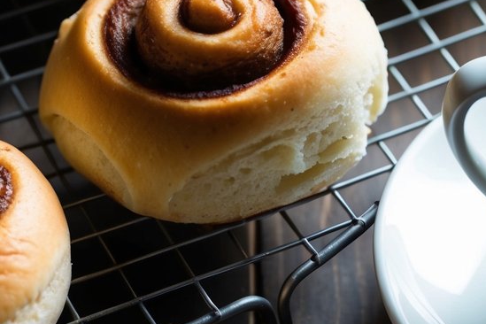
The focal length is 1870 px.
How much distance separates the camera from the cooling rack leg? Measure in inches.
about 17.1 inches
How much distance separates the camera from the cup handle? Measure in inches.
about 16.3 inches
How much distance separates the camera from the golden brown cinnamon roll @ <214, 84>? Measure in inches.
about 17.8 inches
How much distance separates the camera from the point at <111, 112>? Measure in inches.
about 17.8 inches
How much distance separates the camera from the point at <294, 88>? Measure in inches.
about 17.6 inches
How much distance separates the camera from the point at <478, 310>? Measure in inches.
about 16.5 inches
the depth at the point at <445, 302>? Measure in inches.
about 16.5 inches
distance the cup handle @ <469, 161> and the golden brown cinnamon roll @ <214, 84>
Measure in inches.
about 2.9 inches
